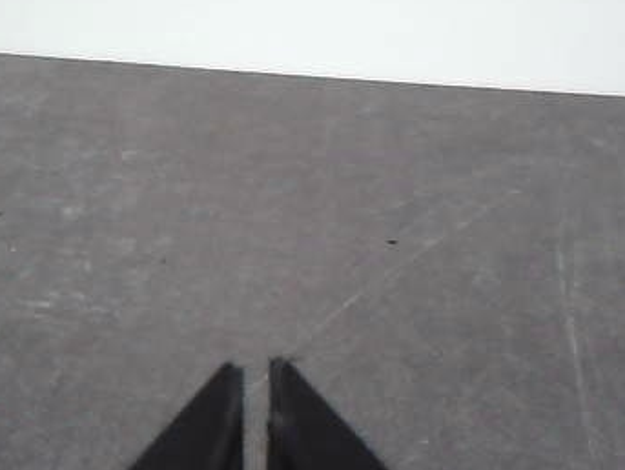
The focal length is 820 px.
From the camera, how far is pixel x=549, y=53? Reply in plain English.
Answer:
The camera depth at pixel x=549, y=53 is 0.724m.
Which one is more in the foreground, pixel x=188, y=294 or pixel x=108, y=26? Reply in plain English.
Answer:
The nearer to the camera, of pixel x=188, y=294 and pixel x=108, y=26, is pixel x=188, y=294.
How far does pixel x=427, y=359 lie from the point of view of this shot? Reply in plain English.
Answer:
Pixel x=427, y=359 appears at a camera distance of 0.383m.
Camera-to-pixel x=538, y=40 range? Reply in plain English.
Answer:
The camera sees pixel x=538, y=40 at a depth of 0.718m.
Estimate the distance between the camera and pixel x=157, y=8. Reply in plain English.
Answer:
The distance from the camera to pixel x=157, y=8 is 0.693m.
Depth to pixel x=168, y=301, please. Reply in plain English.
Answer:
Seen from the camera, pixel x=168, y=301 lies at a depth of 0.402m.
